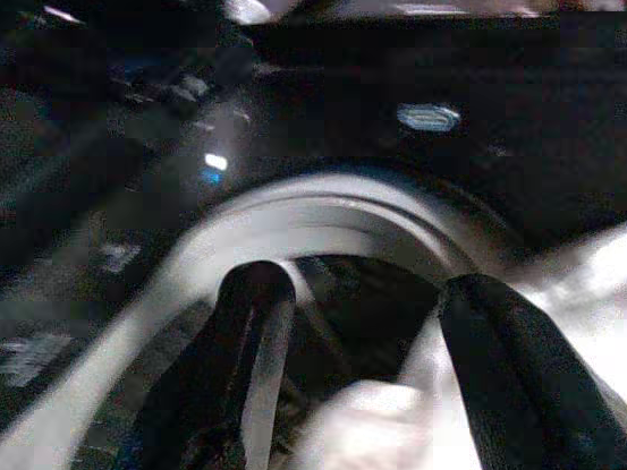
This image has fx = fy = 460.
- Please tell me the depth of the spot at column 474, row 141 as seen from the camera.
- 32.7 cm
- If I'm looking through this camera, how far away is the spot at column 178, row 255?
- 45.4 cm
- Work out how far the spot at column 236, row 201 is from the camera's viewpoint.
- 44.9 cm
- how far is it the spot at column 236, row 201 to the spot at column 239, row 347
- 38.6 cm
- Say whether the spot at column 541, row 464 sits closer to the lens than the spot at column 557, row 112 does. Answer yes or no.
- yes
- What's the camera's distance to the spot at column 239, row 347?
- 7.1 cm
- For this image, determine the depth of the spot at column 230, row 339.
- 7.4 cm
